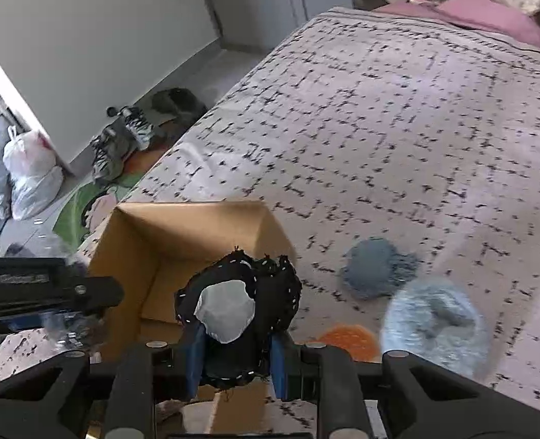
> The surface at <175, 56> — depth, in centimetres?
Estimated at 148.5 centimetres.
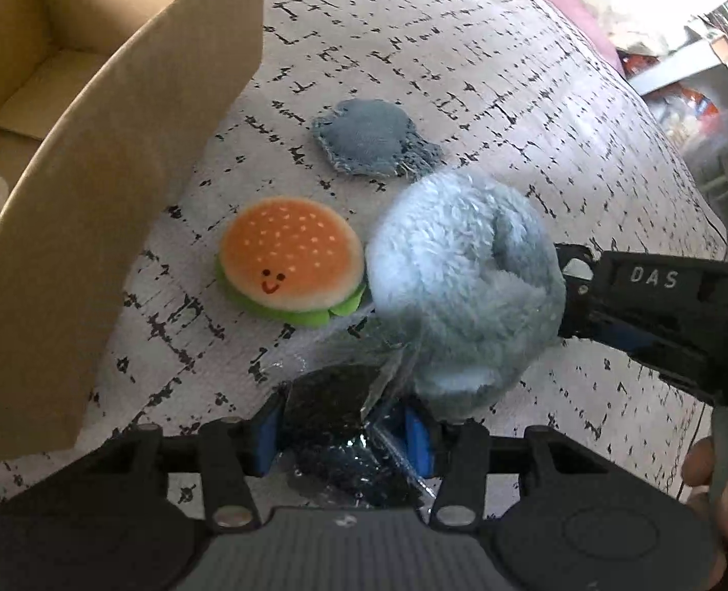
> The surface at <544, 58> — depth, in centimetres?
Estimated at 31.5 centimetres.
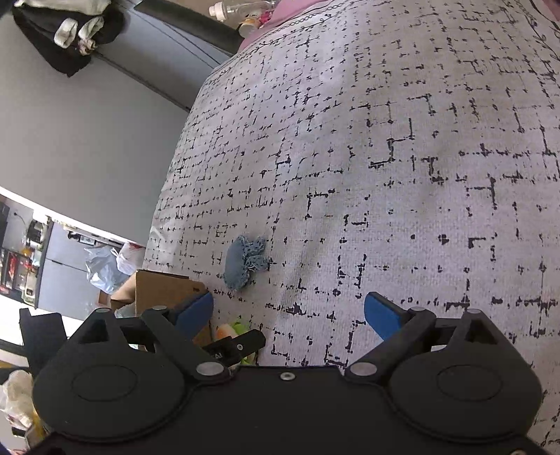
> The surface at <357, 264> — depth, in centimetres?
Estimated at 19.1 centimetres.
